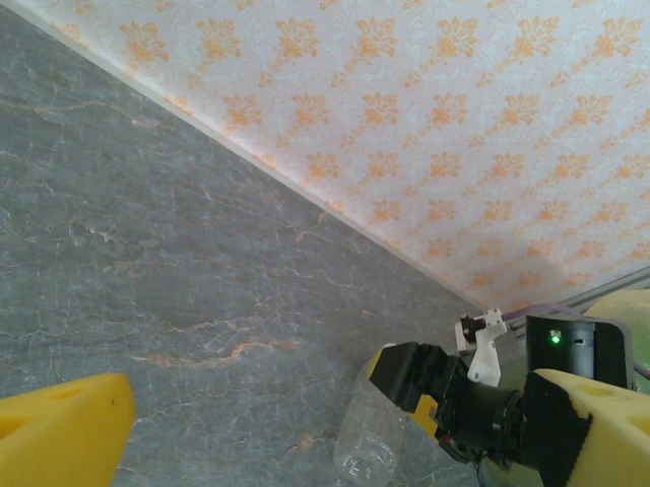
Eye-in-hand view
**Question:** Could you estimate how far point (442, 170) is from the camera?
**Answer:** 0.620 metres

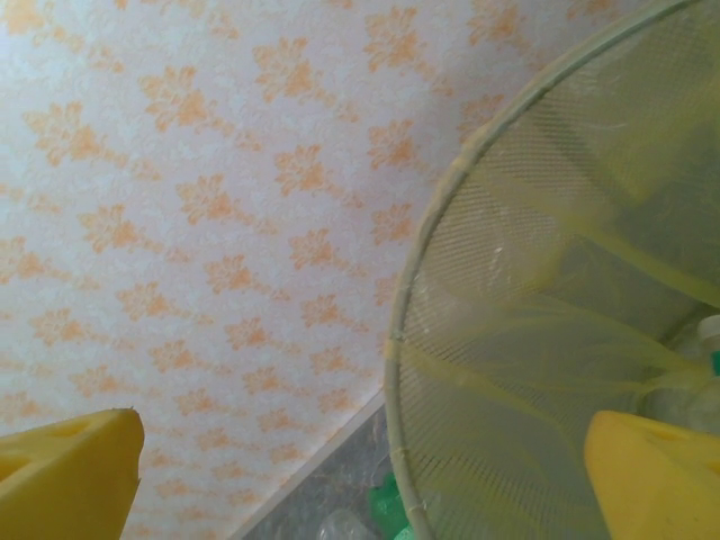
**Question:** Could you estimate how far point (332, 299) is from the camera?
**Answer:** 0.539 metres

